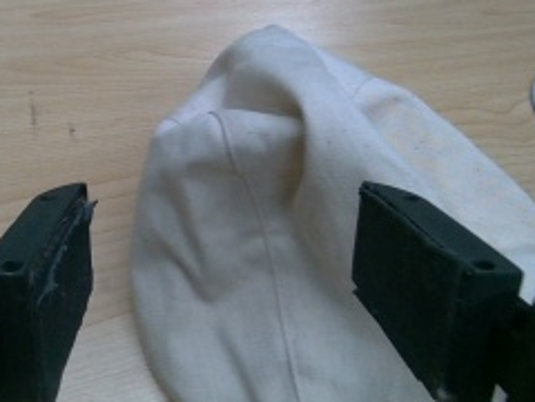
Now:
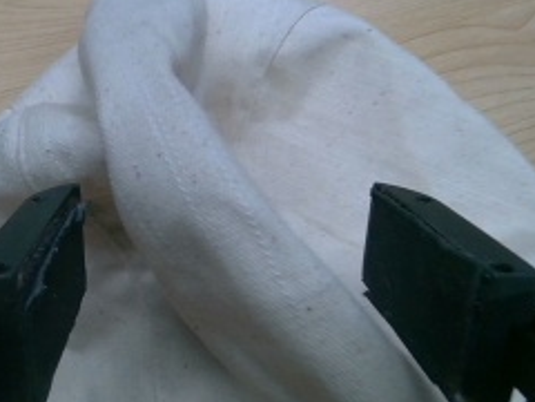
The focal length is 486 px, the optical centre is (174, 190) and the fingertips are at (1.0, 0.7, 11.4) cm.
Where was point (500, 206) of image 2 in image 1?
[509, 226]
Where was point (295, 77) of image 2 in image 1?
[359, 124]
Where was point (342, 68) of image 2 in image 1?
[392, 121]
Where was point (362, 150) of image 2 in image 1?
[407, 181]
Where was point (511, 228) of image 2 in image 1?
[518, 243]
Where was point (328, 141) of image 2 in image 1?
[383, 173]
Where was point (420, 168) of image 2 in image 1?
[451, 197]
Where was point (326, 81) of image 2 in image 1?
[381, 130]
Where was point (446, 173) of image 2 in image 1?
[470, 200]
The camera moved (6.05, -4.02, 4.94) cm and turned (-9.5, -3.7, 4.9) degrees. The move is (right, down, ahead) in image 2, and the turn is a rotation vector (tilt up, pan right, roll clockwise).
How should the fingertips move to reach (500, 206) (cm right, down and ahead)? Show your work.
Match in image 1: (509, 226)
Lens distortion: small
With the camera's turn undone = (509, 226) rotated by (9.5, 3.7, -4.9) degrees = (558, 113)
Disparity in y = 113 - 206 = -93 px
Pixels from centre = 113 - 190 = -77 px
Depth = (focal length * move down - pixels from centre * move ahead) / disparity = (486 * (-4.02) - (-77) * 4.94) / (-93) = (-1953.72 - (-380.38)) / (-93) = -1573.34 / (-93) = 16.9 cm
Right of the camera: about 11.5 cm
Down from the camera: about 0.6 cm
Offset = (right, down, depth) - fingertips = (11.5, 0.6, 16.9) - (1.0, 0.7, 11.4) = (10.5, -0.1, 5.5) cm
Between the fingers? no
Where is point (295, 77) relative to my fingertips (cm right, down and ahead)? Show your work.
Match in image 1: (359, 124)
Lens distortion: small
With the camera's turn undone = (359, 124) rotated by (9.5, 3.7, -4.9) degrees = (394, 18)
Disparity in x = 394 - 295 = 99 px
Pixels from centre = 394 - 174 = 220 px
Depth = (focal length * move right - pixels from centre * move ahead) / disparity = (486 * 6.05 - 220 * 4.94) / 99 = (2940.3 - 1086.8) / 99 = 1853.5 / 99 = 18.7 cm
Right of the camera = (x - centre x) * depth / focal length = (295 - 174) * 18.7 / 486 = 4.7 cm
Down from the camera = (y - centre y) * depth / focal length = (77 - 190) * 18.7 / 486 = -4.3 cm
Offset = (right, down, depth) - fingertips = (4.7, -4.3, 18.7) - (1.0, 0.7, 11.4) = (3.7, -5.0, 7.3) cm
Between the fingers? no
